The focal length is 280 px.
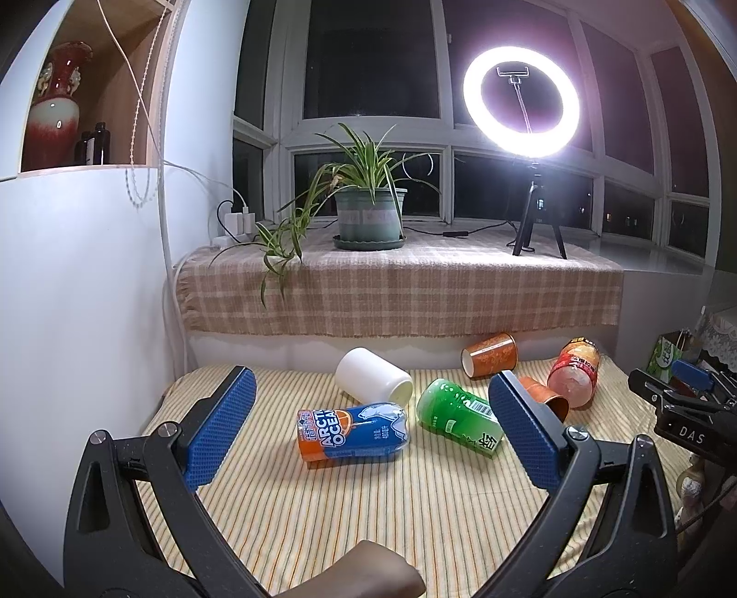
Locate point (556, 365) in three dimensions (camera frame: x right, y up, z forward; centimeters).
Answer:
(28.5, -11.3, 35.5)

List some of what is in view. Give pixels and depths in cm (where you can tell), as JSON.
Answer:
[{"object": "white wall", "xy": [83, 322]}, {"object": "white cup", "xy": [373, 380], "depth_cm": 36.1}, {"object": "green cup", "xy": [458, 416], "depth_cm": 30.4}]

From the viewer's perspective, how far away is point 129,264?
1.102 ft

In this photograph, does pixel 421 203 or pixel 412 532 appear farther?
pixel 421 203

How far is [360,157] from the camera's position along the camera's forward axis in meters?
0.489

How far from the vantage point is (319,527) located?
0.205 metres

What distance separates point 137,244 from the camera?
0.352 m

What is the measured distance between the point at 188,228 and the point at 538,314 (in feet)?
2.356

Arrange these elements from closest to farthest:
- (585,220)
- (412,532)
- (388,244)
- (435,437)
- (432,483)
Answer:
1. (412,532)
2. (432,483)
3. (435,437)
4. (388,244)
5. (585,220)

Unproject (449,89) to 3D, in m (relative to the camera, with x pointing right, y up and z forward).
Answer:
(0.340, 0.858, 0.955)

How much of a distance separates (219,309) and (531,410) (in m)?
0.506

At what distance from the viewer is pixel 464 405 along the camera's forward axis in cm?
31.0

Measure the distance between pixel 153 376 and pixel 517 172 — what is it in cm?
146.8

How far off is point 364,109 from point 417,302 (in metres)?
0.963

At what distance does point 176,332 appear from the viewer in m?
0.464

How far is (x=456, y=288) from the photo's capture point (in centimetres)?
44.7

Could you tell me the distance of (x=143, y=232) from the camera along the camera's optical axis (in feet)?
1.205

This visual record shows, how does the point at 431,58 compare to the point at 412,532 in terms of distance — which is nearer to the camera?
the point at 412,532
